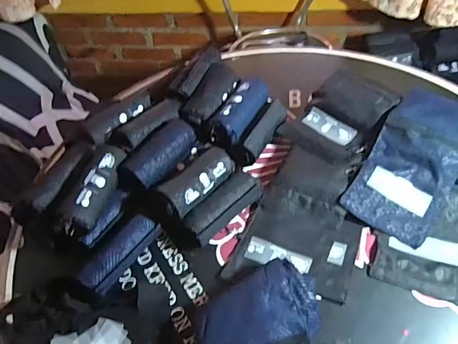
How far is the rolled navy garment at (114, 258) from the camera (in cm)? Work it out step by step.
Edges: (149, 219), (87, 287)
Physical size ≈ 14.7 cm
Size in pixels = √((149 − 87)² + (287 − 219)²) = 92 px
Focal length ≈ 400 px
Distance from the camera = focal length × physical size / size in pixels = 400 × 14.7 / 92 = 63.9 cm
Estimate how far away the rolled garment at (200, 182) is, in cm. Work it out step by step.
Edges: (167, 207), (229, 157)
Physical size ≈ 13.5 cm
Size in pixels = √((229 − 167)² + (207 − 157)²) = 80 px
Distance from the camera = focal length × physical size / size in pixels = 400 × 13.5 / 80 = 67.5 cm
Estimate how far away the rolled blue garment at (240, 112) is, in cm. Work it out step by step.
Edges: (261, 81), (216, 142)
Physical size ≈ 14.6 cm
Size in pixels = √((261 − 216)² + (142 − 81)²) = 76 px
Distance from the camera = focal length × physical size / size in pixels = 400 × 14.6 / 76 = 76.8 cm
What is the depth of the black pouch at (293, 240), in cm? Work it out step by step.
Edges: (223, 267), (347, 294)
Physical size ≈ 20.7 cm
Size in pixels = √((347 − 223)² + (294 − 267)²) = 127 px
Distance from the camera = focal length × physical size / size in pixels = 400 × 20.7 / 127 = 65.2 cm
